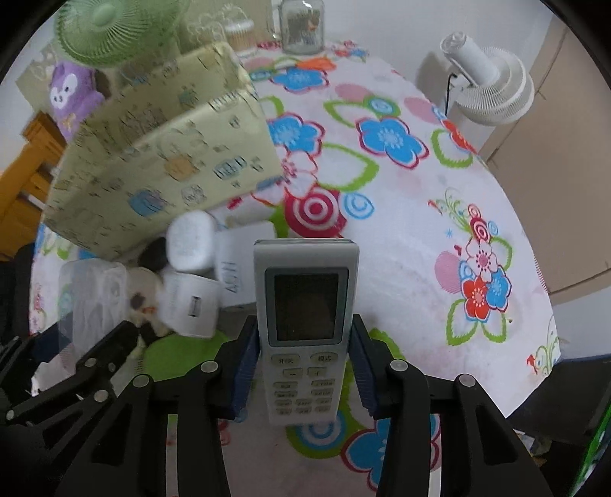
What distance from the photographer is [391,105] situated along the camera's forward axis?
0.240 meters

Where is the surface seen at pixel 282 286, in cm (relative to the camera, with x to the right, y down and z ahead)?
(-0.8, 0.9, 9.1)

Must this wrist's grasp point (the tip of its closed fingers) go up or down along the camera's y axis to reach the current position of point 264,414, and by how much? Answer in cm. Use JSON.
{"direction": "down", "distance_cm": 7.5}

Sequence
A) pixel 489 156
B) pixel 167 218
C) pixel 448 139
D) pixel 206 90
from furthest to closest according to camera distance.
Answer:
pixel 489 156 > pixel 448 139 > pixel 206 90 > pixel 167 218

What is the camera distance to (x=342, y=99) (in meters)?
0.242

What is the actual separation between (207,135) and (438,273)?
19.9 centimetres

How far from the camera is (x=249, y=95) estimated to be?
0.111 metres

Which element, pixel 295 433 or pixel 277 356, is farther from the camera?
pixel 295 433

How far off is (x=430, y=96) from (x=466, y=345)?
84.3 cm

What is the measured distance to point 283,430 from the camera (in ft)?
0.459

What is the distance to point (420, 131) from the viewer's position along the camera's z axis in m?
0.224

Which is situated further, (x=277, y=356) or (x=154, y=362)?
(x=154, y=362)

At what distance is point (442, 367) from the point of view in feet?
0.487

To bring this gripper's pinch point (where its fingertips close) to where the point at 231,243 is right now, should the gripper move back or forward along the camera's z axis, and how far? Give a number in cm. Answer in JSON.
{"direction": "forward", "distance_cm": 2.9}

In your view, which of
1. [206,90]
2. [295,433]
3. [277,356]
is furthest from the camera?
[206,90]

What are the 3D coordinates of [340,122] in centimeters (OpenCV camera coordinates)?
(4.1, -15.4, 22.6)

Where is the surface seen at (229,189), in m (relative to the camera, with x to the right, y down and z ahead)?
(-0.060, -0.059, 0.178)

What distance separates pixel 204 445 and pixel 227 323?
0.128 meters

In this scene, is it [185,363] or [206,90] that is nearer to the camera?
[185,363]

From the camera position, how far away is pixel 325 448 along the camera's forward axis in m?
0.134

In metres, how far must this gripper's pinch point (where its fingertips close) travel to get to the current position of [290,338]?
0.031

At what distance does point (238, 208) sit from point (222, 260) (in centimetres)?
6.1

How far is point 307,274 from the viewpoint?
90mm

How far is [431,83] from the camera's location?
1.732 feet

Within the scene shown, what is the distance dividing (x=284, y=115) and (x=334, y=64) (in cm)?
17.3

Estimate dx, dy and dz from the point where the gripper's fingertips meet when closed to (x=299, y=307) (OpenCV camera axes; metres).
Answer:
(-0.003, -0.018, -0.034)

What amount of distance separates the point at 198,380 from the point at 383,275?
14.8cm
